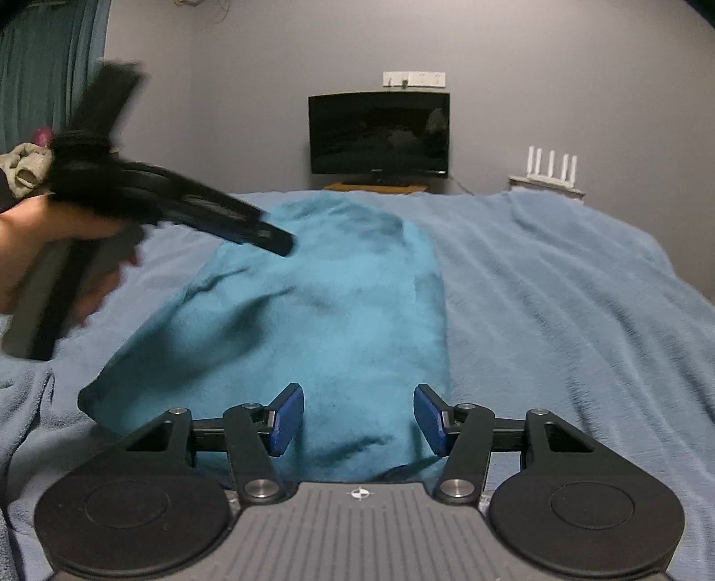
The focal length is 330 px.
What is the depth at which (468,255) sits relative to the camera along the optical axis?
54.0cm

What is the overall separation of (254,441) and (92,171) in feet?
0.49

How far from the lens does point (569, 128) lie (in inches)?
50.86

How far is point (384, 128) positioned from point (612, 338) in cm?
153.0

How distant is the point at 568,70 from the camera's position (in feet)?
3.74

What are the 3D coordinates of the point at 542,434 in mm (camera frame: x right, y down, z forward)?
(49, 33, 75)

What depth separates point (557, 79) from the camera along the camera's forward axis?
1.19 m

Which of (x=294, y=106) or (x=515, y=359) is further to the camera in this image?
(x=294, y=106)

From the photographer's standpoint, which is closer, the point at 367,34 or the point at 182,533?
the point at 182,533

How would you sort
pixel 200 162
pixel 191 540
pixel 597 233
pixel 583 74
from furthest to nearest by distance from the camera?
pixel 200 162 → pixel 583 74 → pixel 597 233 → pixel 191 540

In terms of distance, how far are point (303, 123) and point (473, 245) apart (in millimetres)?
1591

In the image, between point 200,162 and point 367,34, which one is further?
point 200,162

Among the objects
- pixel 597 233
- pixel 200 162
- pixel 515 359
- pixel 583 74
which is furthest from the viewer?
pixel 200 162

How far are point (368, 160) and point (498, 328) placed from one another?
57.75 inches

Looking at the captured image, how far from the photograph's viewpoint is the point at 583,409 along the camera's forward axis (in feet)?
0.81

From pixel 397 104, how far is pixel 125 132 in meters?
1.64

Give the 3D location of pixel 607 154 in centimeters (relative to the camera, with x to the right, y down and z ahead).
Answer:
(133.5, -84.2, 126.4)

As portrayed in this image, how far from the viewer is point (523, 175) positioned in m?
1.49

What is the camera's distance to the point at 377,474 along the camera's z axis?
169 mm

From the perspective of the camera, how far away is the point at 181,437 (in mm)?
71

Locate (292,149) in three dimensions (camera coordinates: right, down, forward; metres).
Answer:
(-0.397, -0.967, 1.791)

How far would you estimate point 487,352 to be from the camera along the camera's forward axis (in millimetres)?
330

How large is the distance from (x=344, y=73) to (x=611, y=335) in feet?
6.08
